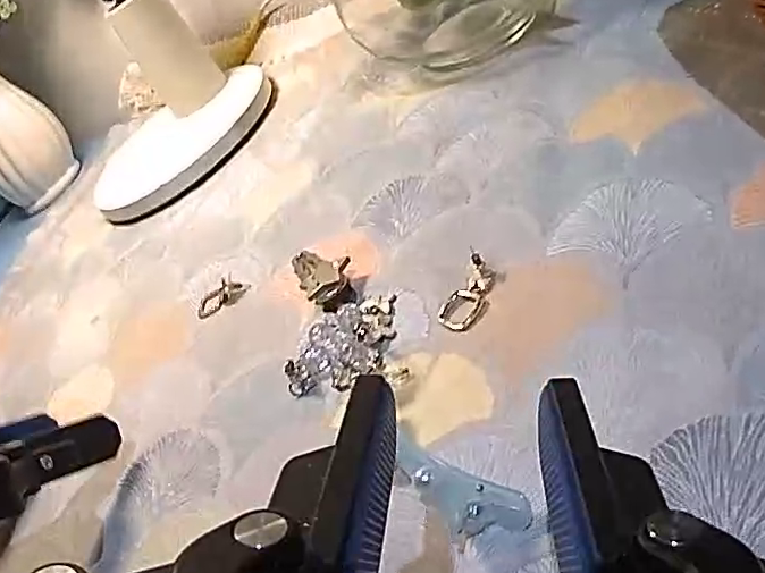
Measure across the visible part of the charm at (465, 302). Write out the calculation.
Physical size: about 2.6 cm
Opposite edges: (450, 329), (487, 267)
Size in the image = sqrt((487 - 450)^2 + (329 - 267)^2) = 72 px
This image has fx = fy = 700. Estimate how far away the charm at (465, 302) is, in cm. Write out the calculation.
Depth = focal length * physical size / size in the image = 700 * 2.6 / 72 = 25.3 cm
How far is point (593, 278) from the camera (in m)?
0.222
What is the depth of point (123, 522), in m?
0.227
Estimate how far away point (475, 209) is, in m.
0.281
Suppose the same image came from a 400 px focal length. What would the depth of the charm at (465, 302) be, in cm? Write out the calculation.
Depth = focal length * physical size / size in the image = 400 * 2.6 / 72 = 14.4 cm
